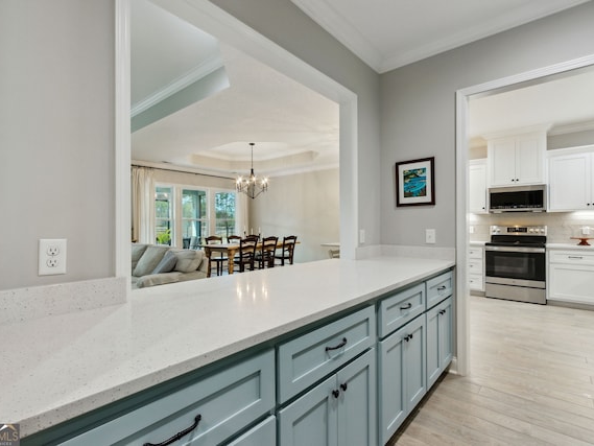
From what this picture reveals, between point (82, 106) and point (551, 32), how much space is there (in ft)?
9.12

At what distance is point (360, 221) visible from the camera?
2.59 metres

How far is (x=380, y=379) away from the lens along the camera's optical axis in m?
1.44

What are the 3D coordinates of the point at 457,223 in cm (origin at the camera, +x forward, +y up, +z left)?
(244, 0, -125)

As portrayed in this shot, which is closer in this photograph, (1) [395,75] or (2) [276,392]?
(2) [276,392]

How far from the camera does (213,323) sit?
913mm

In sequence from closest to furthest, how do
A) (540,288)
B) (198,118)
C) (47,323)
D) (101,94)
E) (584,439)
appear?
(47,323), (101,94), (584,439), (198,118), (540,288)

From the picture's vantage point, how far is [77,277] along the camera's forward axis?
3.39ft

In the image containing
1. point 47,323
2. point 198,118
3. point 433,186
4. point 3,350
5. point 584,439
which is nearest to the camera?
point 3,350

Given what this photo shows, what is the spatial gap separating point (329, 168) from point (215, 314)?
6431mm

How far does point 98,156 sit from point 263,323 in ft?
2.74

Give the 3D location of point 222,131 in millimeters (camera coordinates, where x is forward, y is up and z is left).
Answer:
(4257, 1277, 1035)

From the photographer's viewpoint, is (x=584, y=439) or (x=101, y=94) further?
(x=584, y=439)

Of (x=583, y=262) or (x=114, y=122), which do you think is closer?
(x=114, y=122)

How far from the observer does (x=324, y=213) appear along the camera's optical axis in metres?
7.24

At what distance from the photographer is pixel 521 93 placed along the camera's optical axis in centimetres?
358

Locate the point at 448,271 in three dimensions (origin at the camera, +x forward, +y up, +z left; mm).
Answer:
(2344, -359, -1128)

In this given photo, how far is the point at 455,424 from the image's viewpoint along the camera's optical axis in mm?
1857

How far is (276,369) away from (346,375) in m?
0.42

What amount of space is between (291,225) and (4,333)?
7006 mm

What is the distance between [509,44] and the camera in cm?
225

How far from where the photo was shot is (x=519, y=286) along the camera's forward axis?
4.71 metres

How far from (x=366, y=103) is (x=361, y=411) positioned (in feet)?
7.53
